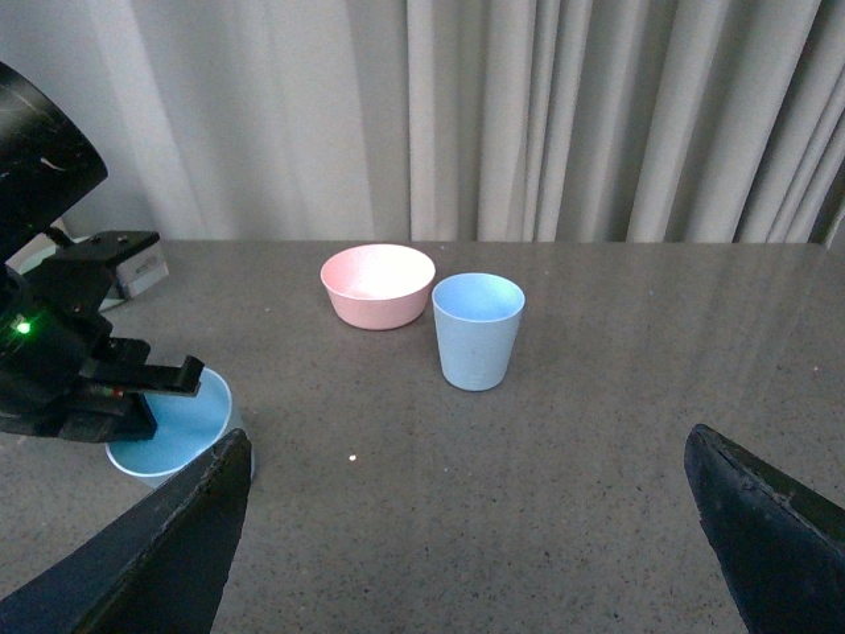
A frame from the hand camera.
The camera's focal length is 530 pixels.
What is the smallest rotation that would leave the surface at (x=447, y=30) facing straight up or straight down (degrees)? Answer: 87 deg
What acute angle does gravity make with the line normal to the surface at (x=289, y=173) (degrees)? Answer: 82 deg
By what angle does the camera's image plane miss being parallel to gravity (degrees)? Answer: 32 deg
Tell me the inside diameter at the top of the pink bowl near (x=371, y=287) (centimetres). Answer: 11.6 centimeters
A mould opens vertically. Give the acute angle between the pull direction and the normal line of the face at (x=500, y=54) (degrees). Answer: 85 deg
